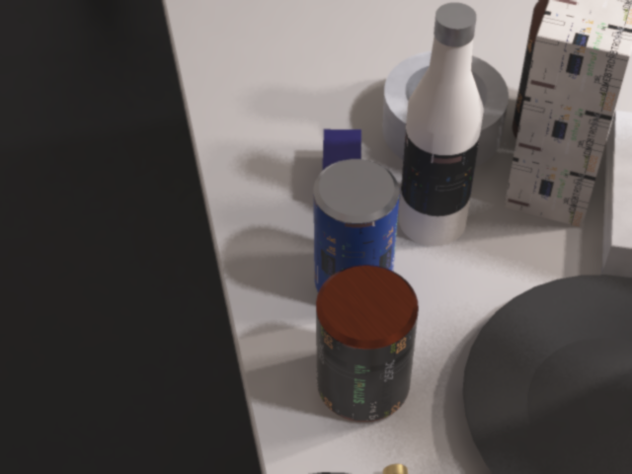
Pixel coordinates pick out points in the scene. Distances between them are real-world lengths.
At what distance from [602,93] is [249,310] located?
334mm

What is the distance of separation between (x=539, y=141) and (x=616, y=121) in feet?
0.408

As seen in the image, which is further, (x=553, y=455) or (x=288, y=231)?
(x=288, y=231)

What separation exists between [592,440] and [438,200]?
0.748 ft

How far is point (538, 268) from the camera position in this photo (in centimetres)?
95.2

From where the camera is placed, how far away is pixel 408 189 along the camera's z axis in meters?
0.931

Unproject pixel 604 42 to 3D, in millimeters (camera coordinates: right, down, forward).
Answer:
(217, -146, 833)

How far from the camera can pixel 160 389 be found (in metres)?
1.584

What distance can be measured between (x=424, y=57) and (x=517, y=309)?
0.280 metres

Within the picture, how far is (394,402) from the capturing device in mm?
845

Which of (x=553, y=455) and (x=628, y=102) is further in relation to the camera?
(x=628, y=102)

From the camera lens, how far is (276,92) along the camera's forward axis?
1092 mm

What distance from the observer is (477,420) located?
2.744 feet

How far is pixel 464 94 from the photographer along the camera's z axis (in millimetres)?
847

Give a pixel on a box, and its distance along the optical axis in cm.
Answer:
[569, 107], 88.1 cm

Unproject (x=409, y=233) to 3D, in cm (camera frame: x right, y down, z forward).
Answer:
(8.2, -0.3, 96.9)

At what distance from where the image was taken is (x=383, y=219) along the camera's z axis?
2.750ft

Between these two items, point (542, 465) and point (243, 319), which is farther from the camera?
point (243, 319)
